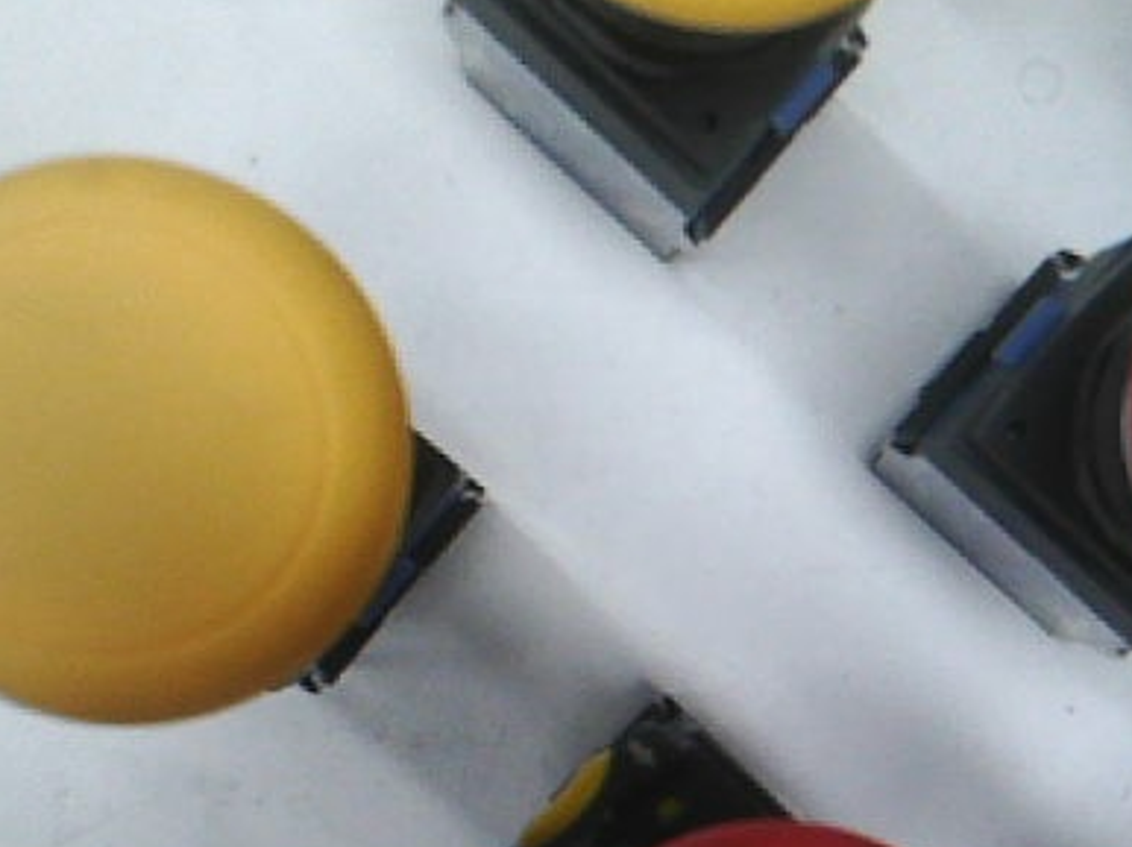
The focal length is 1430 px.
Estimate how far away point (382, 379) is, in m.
0.098
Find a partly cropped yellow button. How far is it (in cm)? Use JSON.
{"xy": [118, 420], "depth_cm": 9.5}
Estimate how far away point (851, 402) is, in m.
0.175
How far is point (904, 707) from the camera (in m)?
0.178
